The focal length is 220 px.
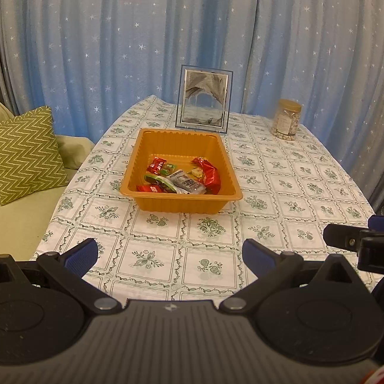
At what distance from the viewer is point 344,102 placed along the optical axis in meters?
0.911

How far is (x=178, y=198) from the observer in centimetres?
36.8

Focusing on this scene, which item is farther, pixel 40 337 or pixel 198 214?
pixel 198 214

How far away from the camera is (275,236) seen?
0.405 metres

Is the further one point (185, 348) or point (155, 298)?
point (155, 298)

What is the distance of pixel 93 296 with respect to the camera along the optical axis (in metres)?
0.061

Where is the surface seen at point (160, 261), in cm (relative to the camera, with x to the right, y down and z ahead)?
(-4.9, 11.1, 33.9)

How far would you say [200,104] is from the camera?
690 millimetres

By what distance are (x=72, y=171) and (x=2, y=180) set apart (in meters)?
0.385

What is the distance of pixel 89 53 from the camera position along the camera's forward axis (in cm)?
79.8

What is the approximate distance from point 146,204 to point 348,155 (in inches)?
52.53

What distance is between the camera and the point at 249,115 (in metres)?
0.945

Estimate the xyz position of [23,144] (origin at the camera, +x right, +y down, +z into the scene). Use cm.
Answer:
(-74.3, -21.2, 75.5)

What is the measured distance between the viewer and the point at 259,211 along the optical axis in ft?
1.501

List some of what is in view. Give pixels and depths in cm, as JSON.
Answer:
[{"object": "orange tray", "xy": [231, 189], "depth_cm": 41.3}, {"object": "green zigzag cushion", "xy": [24, 154], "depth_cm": 76.4}]

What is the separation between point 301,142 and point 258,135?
0.600 feet

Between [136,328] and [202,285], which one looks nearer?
[136,328]
